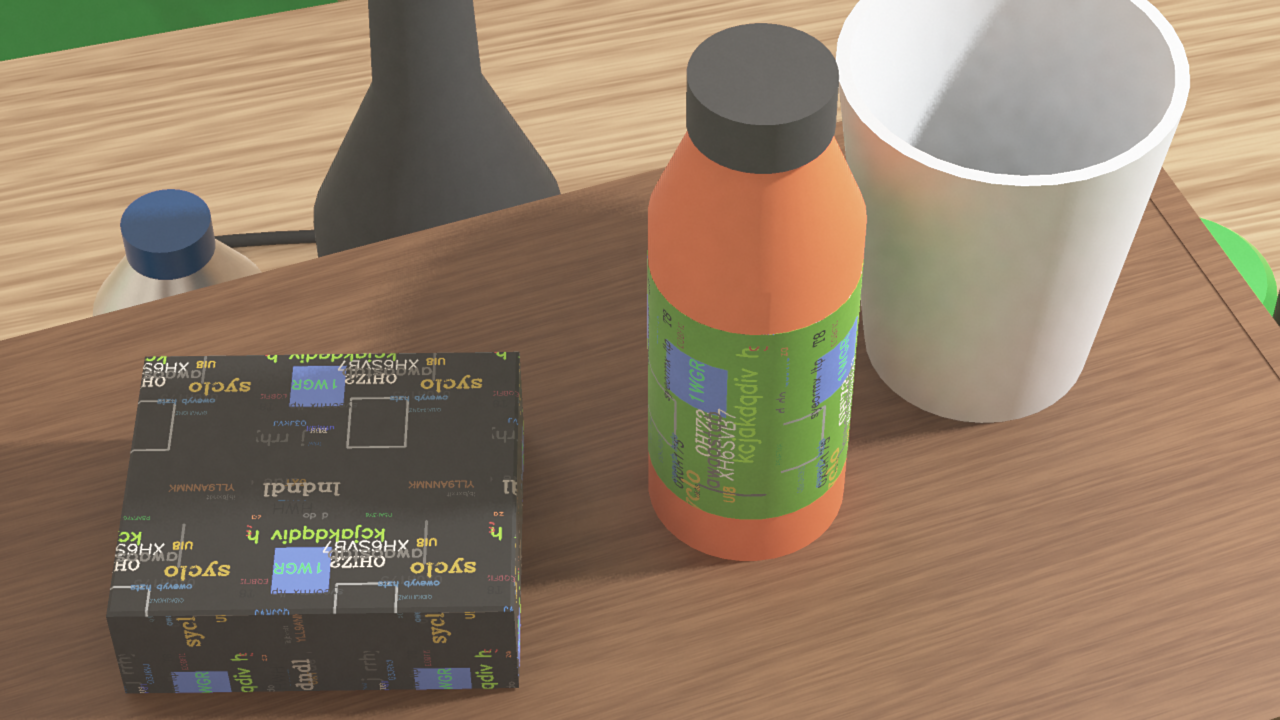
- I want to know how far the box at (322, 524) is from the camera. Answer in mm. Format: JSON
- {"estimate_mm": 567}
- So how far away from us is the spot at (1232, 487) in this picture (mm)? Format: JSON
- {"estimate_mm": 611}
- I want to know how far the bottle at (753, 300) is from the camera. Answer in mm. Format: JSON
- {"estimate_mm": 534}
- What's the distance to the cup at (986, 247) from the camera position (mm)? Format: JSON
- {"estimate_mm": 569}
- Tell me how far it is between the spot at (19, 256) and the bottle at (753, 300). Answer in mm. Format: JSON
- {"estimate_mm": 587}
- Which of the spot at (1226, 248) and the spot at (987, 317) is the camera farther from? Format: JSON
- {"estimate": "spot at (1226, 248)"}
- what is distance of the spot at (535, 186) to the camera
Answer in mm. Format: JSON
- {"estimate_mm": 790}
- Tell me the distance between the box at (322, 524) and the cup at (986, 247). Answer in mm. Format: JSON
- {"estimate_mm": 155}
